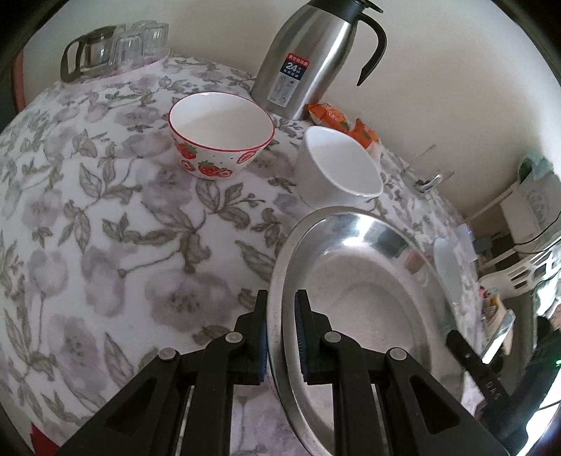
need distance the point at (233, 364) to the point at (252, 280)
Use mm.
129 mm.
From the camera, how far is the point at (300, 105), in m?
0.32 m.
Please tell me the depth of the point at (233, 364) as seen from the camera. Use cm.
7 cm.
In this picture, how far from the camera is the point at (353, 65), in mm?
340 mm.
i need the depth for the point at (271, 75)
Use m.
0.27 m.
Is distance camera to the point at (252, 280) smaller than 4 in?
No.
